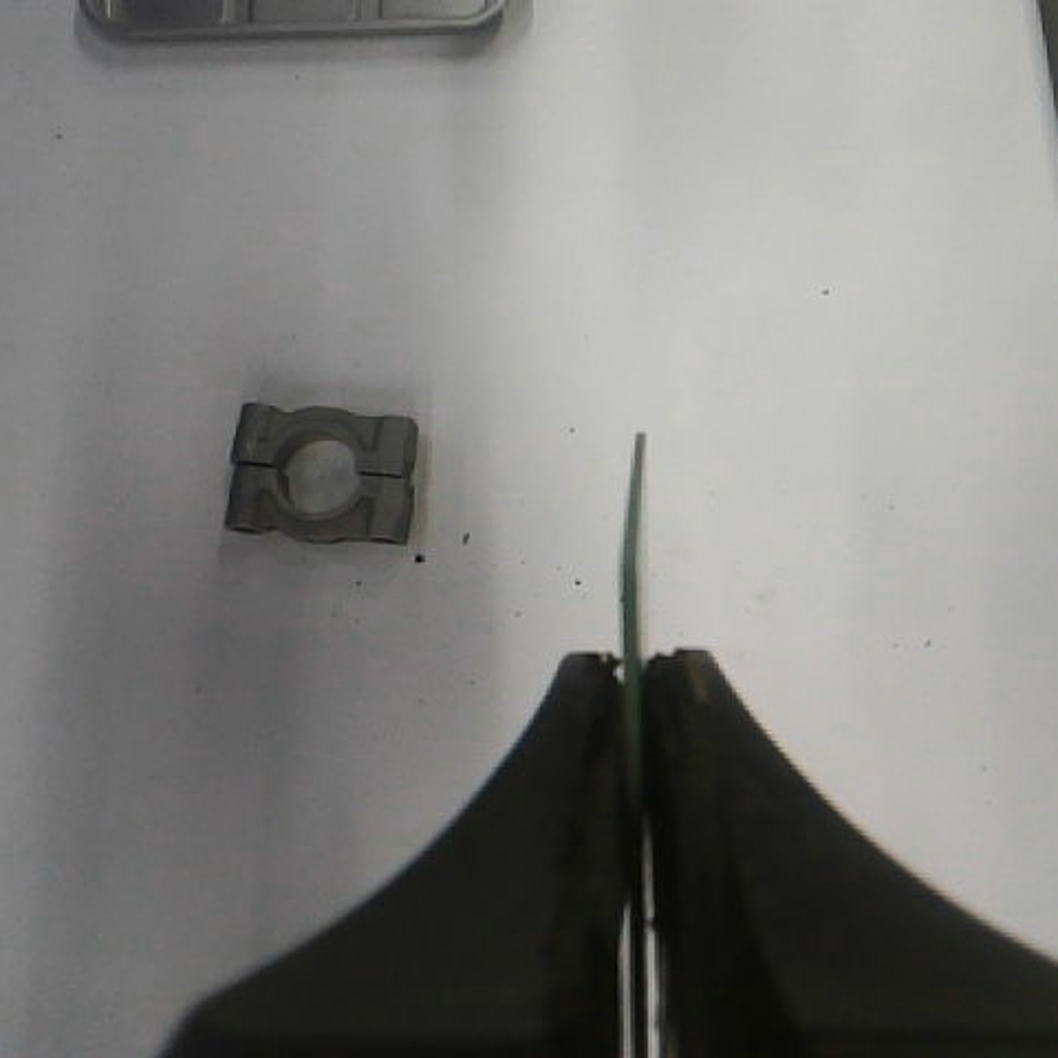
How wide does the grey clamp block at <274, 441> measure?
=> The true width of the grey clamp block at <274, 441> is 5.2 cm.
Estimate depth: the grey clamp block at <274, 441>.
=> The grey clamp block at <274, 441> has a depth from the camera of 32.1 cm.
